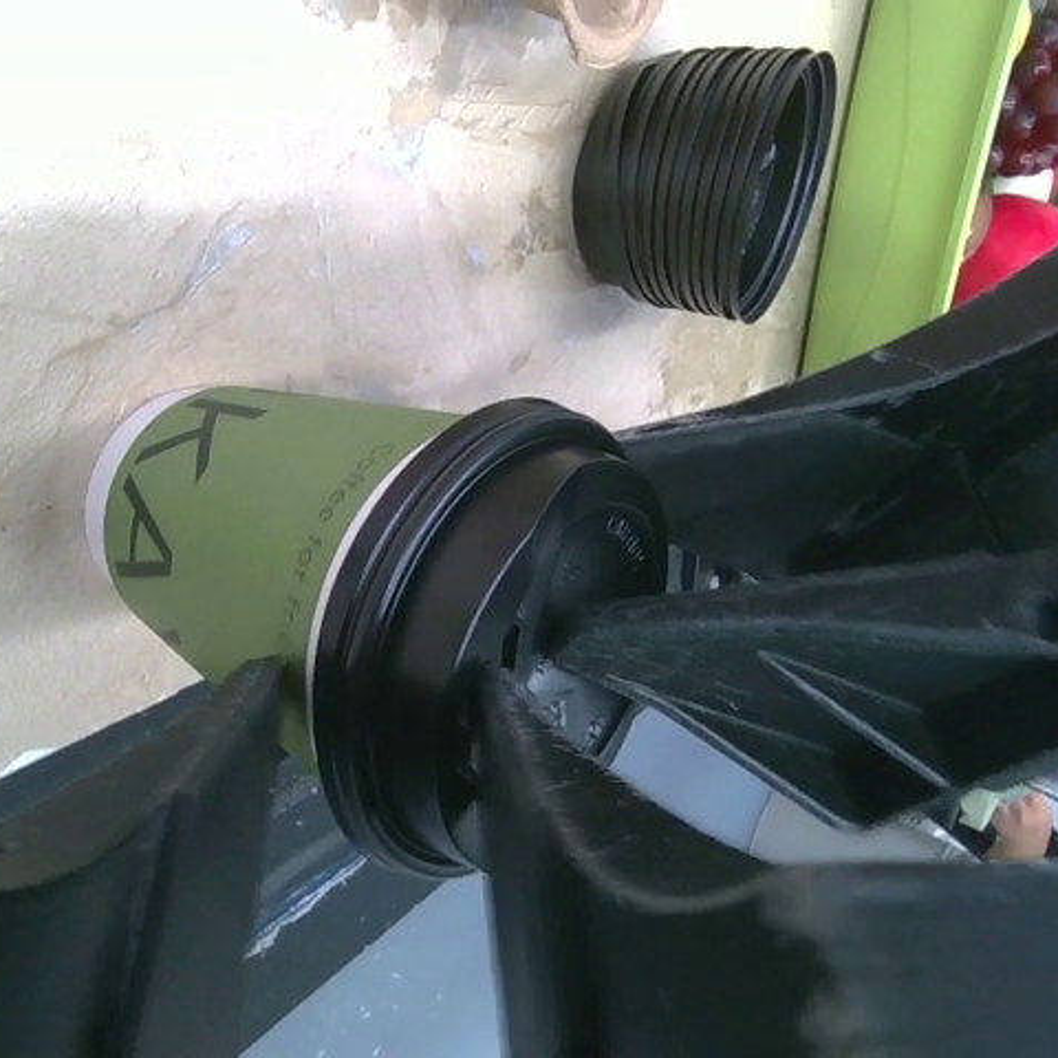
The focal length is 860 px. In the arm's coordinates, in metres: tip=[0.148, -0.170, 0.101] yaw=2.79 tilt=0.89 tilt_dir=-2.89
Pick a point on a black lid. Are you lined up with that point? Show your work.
Black lid: pixel (441, 640)
Going straight down, the gripper lands at: (374, 677)
Error right in the image ~ -0.001 m
Error up in the image ~ 0.014 m
Image right, in the arm's axes = (cos(yaw), sin(yaw)) = (cos(2.79), sin(2.79)) = (-0.939, 0.344)
Image up, in the arm's axes = (-sin(yaw), cos(yaw)) = (-0.344, -0.939)
Move = error right * image right + error up * image up = -0.001 * (-0.939, 0.344) + 0.014 * (-0.344, -0.939) = (-0.004, -0.013) m
New position = tip + move = (0.148, -0.170) + (-0.004, -0.013) = (0.144, -0.183) m
Distance to move = sqrt((-0.004)**2 + (-0.013)**2) = 0.014 m
Lined up (within 0.02 m)? 0.014 < 0.02, so yes
